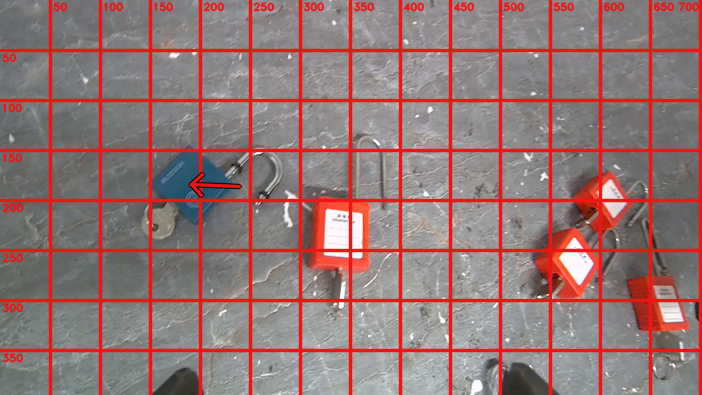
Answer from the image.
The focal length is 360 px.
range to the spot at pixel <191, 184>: 230 mm
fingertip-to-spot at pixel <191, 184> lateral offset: 101 mm left
